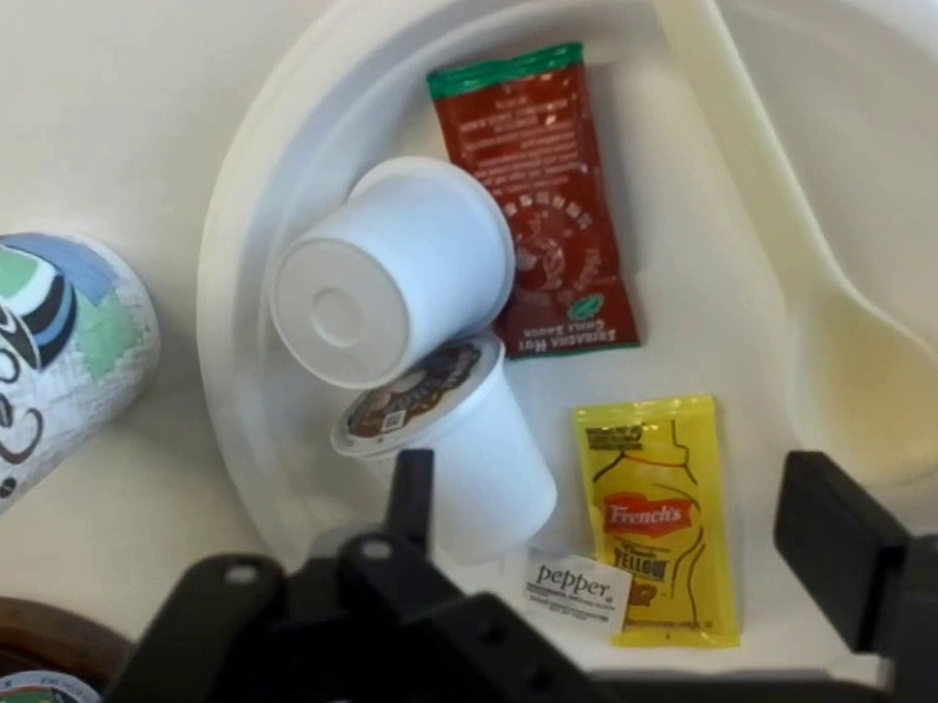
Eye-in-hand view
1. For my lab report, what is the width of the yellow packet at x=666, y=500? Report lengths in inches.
1.5 in
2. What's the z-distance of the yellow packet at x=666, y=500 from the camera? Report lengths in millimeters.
227 mm
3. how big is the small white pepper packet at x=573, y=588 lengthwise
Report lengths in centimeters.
3.2 cm
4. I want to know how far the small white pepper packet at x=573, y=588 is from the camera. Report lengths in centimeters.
24.6 cm
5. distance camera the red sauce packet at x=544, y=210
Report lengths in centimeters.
20.1 cm
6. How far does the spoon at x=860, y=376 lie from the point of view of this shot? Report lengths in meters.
0.201 m
